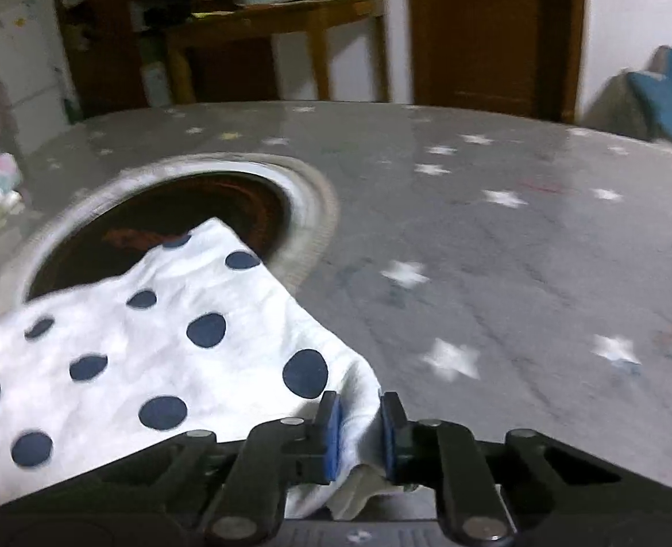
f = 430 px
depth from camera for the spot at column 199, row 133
~51.8 cm
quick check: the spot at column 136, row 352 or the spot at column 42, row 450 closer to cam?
The spot at column 42, row 450
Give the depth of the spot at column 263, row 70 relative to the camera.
~237.0 cm
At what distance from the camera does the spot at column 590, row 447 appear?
~14.7 cm
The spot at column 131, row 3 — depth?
~272.6 cm
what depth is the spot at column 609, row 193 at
~30.7 cm
